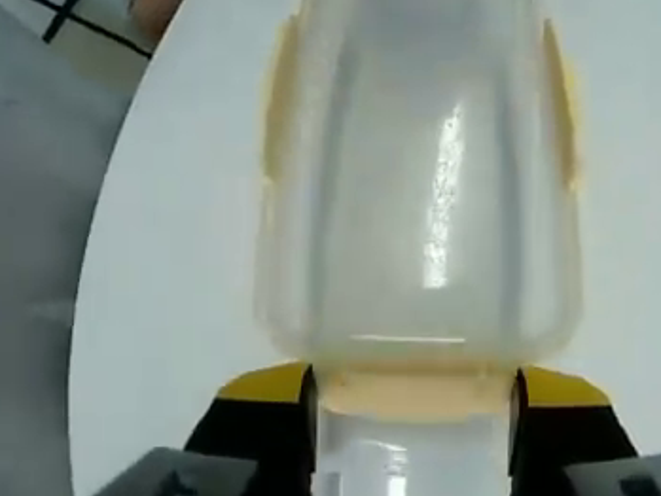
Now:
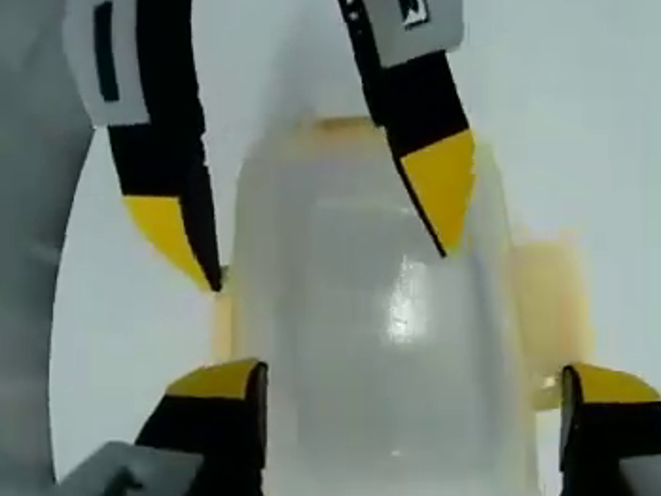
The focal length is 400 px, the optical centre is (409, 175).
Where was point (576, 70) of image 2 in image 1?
out of view
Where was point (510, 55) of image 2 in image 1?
[607, 230]
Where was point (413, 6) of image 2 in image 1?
moved
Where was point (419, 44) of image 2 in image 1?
moved
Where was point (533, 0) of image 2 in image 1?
[640, 133]
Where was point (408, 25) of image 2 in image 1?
moved
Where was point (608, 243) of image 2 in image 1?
hidden
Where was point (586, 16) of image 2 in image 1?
out of view
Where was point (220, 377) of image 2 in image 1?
on the gripper
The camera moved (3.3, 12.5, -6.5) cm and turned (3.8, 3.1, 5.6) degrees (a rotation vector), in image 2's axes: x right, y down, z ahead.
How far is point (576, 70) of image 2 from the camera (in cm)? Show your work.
Same point in image 1: out of view, so can't triangulate
Estimated depth ≈ 27.9 cm
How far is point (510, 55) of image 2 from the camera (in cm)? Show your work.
Same point in image 1: (607, 230)
Lens distortion: too large to triangulate
Estimated depth ≈ 28.3 cm
